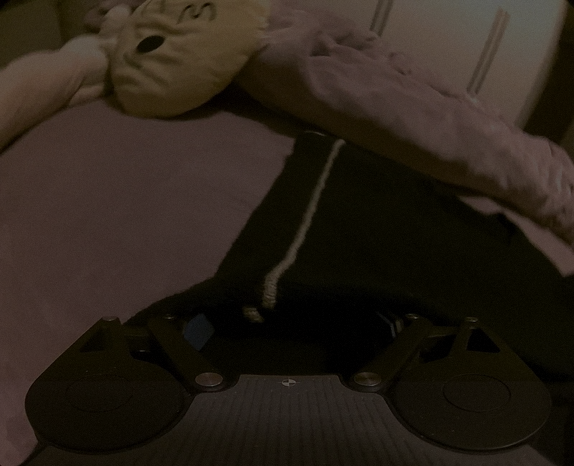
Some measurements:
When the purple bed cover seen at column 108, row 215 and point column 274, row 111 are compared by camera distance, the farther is point column 274, row 111.
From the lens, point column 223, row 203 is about 22.4 centimetres away.
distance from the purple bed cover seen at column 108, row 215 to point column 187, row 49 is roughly 23.5 centimetres
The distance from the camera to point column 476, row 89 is 133.9 centimetres.
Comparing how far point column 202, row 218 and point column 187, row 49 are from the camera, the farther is point column 187, row 49.
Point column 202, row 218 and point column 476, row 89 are 209.7 centimetres apart.
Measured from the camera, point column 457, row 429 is 3.7 centimetres away.
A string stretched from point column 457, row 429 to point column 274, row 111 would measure 40.0 centimetres.
